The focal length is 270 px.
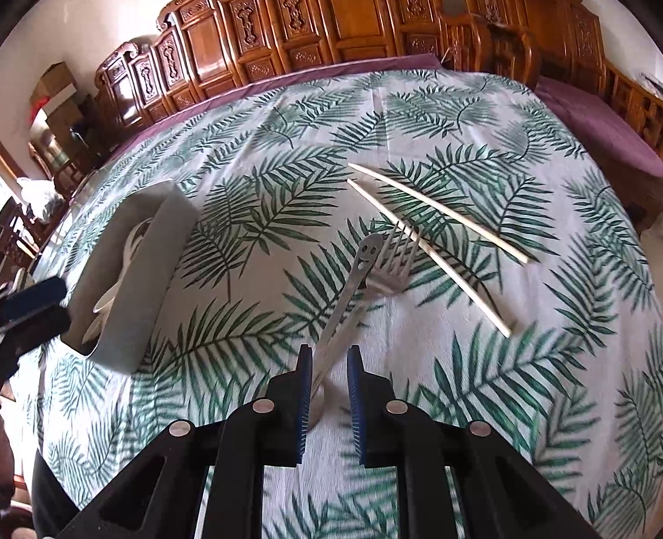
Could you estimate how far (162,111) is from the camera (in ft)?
3.763

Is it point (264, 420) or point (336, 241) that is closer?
point (264, 420)

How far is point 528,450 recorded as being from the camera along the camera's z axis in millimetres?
103

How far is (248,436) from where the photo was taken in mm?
61

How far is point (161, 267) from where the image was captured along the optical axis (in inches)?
8.96

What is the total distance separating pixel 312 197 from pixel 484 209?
0.159 metres

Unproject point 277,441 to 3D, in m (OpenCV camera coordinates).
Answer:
(-0.015, 0.047, 0.063)

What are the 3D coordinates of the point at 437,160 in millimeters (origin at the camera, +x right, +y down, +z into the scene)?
(108, -114, 251)

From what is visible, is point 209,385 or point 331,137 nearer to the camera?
point 209,385

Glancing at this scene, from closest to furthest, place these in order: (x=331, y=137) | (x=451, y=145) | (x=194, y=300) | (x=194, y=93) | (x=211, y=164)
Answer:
(x=194, y=300)
(x=451, y=145)
(x=331, y=137)
(x=211, y=164)
(x=194, y=93)

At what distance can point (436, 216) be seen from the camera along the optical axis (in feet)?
0.694

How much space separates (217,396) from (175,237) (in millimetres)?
168

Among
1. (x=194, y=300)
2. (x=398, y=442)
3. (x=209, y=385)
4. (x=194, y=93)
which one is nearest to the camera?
(x=398, y=442)

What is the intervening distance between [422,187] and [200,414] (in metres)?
0.263

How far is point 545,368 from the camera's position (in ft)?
0.418

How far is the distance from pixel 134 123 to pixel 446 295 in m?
1.937

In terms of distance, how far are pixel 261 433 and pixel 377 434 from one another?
0.109 feet

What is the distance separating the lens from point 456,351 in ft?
0.497

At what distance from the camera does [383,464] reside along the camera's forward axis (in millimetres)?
61

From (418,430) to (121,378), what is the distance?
10.72 inches

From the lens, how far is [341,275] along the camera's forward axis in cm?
20.0

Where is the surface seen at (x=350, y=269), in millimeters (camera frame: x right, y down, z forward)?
(14, 0, 201)

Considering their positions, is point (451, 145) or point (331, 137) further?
point (331, 137)
